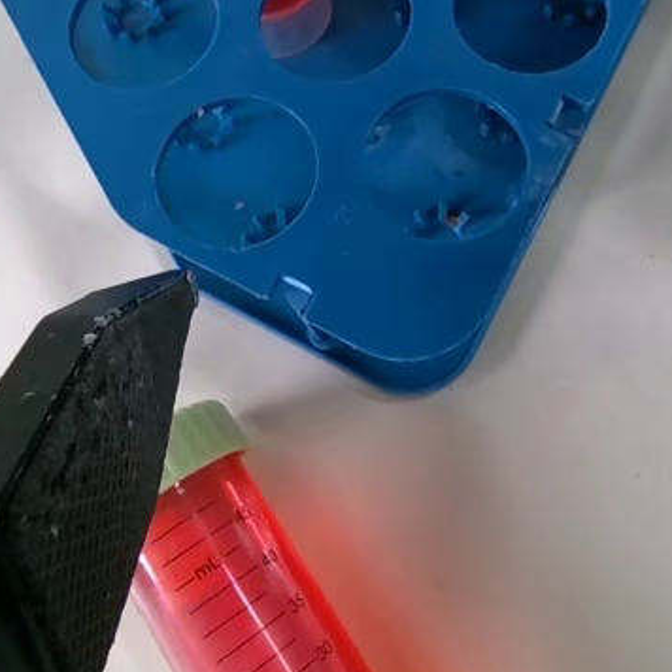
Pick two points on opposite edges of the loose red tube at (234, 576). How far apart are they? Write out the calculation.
True size ~ 2.7 cm
Edges: (148, 625), (293, 544)
Apparent size = sqrt((293 - 148)**2 + (625 - 544)**2) = 166 px
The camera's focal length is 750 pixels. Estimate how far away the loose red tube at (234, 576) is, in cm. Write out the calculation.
Depth = focal length * true size / apparent size = 750 * 2.7 / 166 = 12.2 cm
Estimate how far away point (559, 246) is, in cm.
16.4
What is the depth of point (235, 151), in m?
0.14
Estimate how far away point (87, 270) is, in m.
0.16
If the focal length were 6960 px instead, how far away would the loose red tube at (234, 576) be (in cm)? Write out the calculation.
Depth = focal length * true size / apparent size = 6960 * 2.7 / 166 = 113.2 cm
